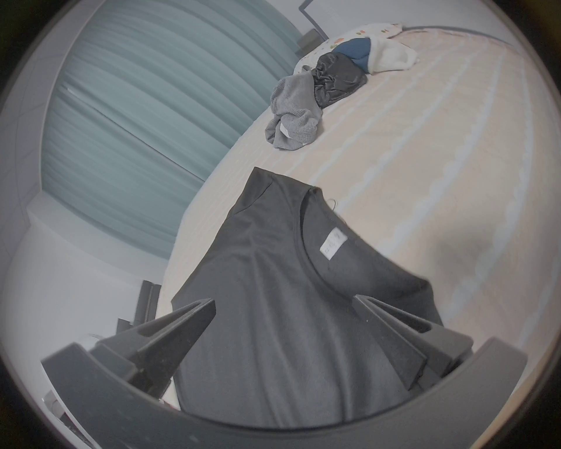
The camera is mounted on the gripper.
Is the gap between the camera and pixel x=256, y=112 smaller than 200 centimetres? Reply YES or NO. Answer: YES
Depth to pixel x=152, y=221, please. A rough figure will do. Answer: Its depth is about 166 centimetres.
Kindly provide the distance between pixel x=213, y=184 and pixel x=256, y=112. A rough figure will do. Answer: My estimate is 84 centimetres.
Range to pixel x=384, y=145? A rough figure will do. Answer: It's 17 centimetres away.
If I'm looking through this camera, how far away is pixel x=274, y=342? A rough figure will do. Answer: 15 centimetres from the camera.
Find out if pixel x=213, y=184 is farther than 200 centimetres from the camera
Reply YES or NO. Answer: NO
